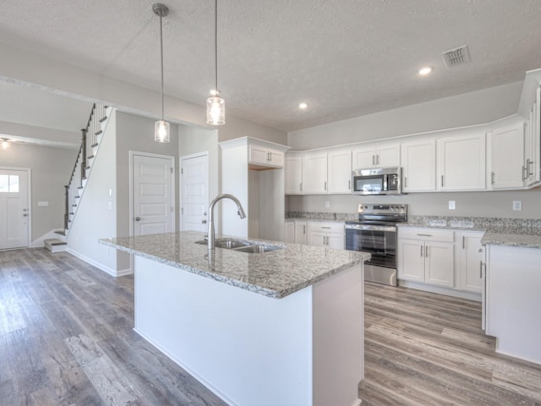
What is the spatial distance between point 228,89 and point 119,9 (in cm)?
165

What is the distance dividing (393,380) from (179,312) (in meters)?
1.60

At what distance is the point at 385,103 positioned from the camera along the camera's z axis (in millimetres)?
4149

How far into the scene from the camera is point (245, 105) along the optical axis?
4.13 metres

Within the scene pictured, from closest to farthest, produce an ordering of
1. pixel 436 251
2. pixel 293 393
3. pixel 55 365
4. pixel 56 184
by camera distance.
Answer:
pixel 293 393
pixel 55 365
pixel 436 251
pixel 56 184

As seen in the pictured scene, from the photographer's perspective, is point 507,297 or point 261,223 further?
point 261,223

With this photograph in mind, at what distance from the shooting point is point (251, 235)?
4.82 m

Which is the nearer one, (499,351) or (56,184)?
(499,351)

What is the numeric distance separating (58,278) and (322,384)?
15.3ft

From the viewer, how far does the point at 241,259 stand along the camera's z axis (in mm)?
1638

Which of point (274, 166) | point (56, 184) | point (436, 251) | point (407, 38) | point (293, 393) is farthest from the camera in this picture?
point (56, 184)

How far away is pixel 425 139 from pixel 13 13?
453cm

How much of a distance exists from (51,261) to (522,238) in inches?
288

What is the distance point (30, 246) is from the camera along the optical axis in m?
6.86

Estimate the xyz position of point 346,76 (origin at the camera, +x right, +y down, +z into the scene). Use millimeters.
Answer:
(877, -1469, 3245)

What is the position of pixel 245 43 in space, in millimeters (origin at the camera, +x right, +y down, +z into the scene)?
(-230, -1458, 2515)

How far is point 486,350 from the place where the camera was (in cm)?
234

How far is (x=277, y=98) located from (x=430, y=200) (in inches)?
106

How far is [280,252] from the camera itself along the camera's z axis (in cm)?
187

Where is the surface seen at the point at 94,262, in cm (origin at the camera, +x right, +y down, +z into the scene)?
(-328, 111, 502)

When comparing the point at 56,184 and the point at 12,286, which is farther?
the point at 56,184

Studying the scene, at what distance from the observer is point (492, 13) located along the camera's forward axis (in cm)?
217

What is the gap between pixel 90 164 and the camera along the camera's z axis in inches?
207
